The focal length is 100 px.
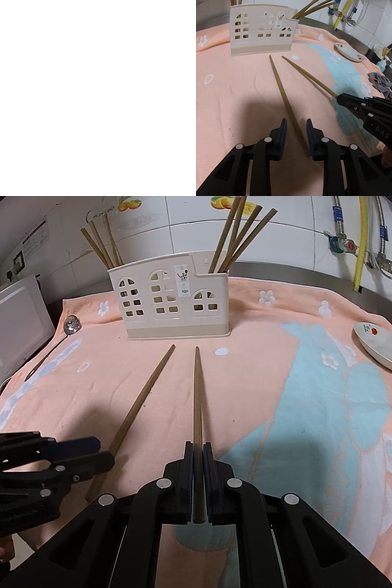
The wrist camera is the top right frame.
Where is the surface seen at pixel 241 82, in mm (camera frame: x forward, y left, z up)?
(159, 99, 29)

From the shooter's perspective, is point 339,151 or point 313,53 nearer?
point 339,151

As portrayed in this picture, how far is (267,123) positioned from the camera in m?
0.127

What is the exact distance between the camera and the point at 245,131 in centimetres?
11.0

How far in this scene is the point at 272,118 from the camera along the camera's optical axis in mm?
133

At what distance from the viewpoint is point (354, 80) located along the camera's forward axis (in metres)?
0.269

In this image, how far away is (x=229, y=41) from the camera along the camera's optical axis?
248mm

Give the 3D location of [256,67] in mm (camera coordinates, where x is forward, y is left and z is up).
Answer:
(195, 83, 68)

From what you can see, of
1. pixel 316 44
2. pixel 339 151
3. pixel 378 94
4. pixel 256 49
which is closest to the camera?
pixel 339 151

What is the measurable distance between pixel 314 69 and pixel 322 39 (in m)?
0.326

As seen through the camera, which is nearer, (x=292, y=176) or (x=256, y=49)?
(x=292, y=176)

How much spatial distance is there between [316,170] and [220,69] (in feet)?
0.865

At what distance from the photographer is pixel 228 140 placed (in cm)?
9.5

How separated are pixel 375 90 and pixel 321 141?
1.187 ft

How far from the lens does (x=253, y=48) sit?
0.219 metres

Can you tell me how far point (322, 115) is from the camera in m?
0.157

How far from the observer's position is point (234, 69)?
17.5cm

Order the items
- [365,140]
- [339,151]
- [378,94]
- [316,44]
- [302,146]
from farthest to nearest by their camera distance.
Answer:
[316,44] > [378,94] > [365,140] > [302,146] > [339,151]

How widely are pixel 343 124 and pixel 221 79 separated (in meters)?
0.251

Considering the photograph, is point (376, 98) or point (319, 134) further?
point (376, 98)

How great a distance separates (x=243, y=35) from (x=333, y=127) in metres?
0.285

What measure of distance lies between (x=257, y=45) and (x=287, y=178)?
288mm

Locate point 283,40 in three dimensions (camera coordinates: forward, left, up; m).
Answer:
(0.243, 0.032, 0.166)
